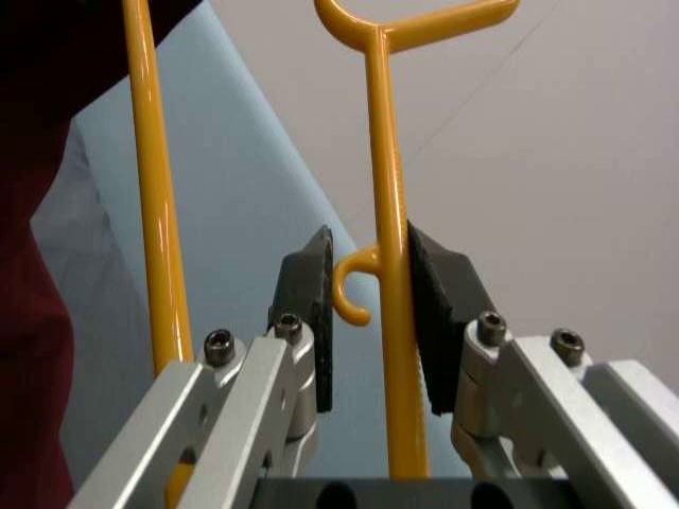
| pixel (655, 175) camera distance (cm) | 67.3 |
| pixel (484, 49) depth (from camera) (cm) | 76.8 |
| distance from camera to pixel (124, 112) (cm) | 73.0 |
